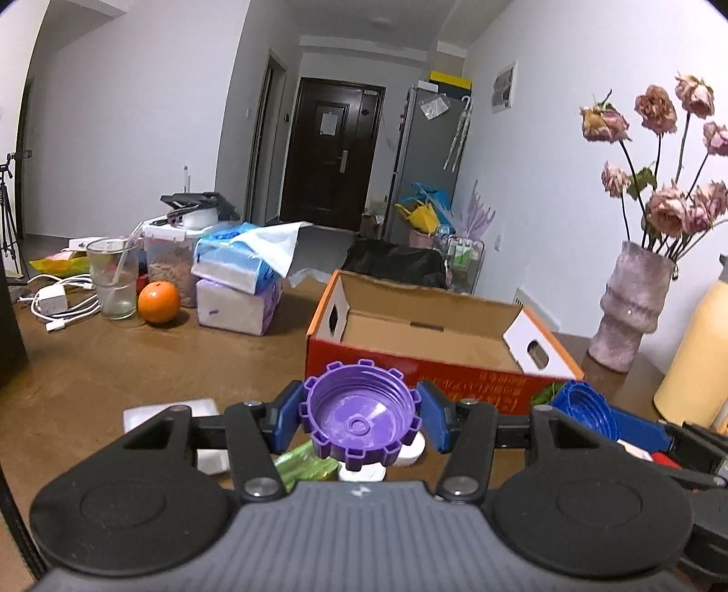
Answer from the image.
Query: With +z pointing forward from the camera, does the green spray bottle @ (305, 465) have the lesser z coordinate compared with the purple cap @ (362, 412)?
Result: No.
Query: If the orange @ (159, 302) slides left in the image, does the sideways gap between it and the green spray bottle @ (305, 465) get smaller?
Result: No.
Query: To check whether a tray fits between them, you run a ruler from the green spray bottle @ (305, 465) toward the orange @ (159, 302). Which way in the picture does it point, right or left?
Result: Left.
Query: Suppose a laser rangefinder on the camera measures both. Which reflection returns later, the green spray bottle @ (305, 465) or the purple cap @ (362, 412)?
Result: The green spray bottle.
